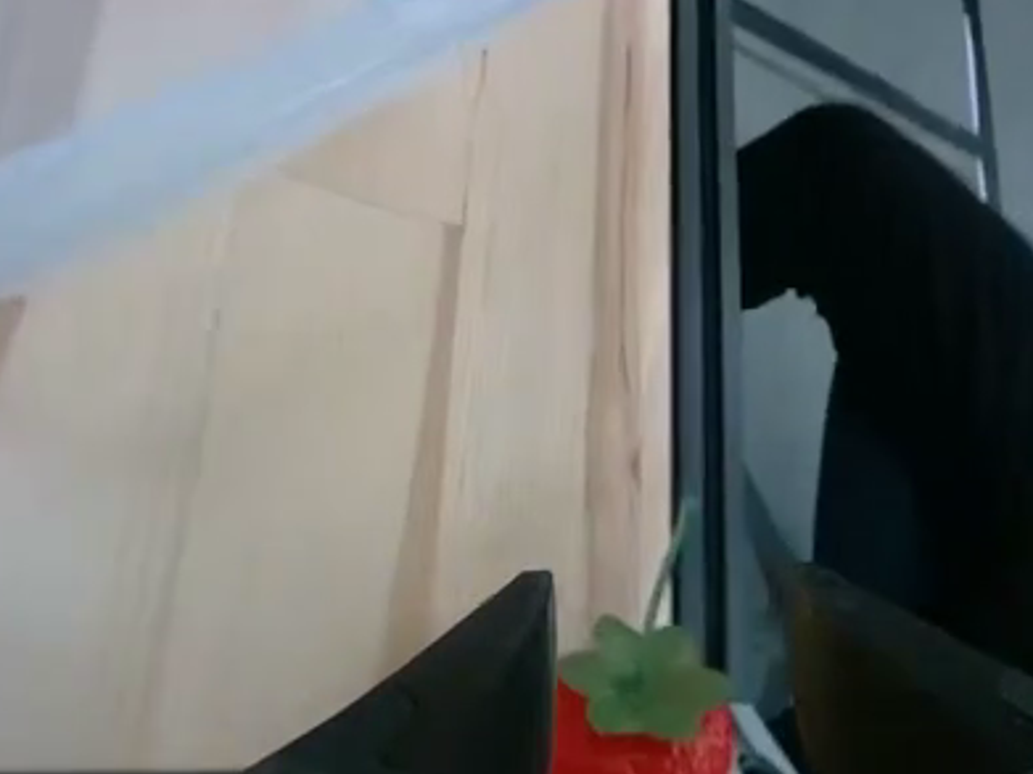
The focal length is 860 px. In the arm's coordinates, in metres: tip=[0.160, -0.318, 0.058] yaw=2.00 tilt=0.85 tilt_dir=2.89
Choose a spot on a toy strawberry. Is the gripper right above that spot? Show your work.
Toy strawberry: pixel (630, 754)
Going straight down, the gripper lands at: (443, 632)
Error right in the picture: about 0.016 m
Error up in the picture: about -0.020 m
Picture right, in the arm's axes = (cos(yaw), sin(yaw)) = (cos(2.00), sin(2.00)) = (-0.416, 0.909)
Picture up, in the arm's axes = (-sin(yaw), cos(yaw)) = (-0.909, -0.416)
Move = error right * picture right + error up * picture up = 0.016 * (-0.416, 0.909) + (-0.020) * (-0.909, -0.416) = (0.012, 0.023) m
Goal = tip + move = (0.160, -0.318) + (0.012, 0.023) = (0.172, -0.295) m
Distance to move = sqrt(0.012^2 + 0.023^2) = 0.026 m
Lined up (within 0.02 m)? 0.026 >= 0.02, so no
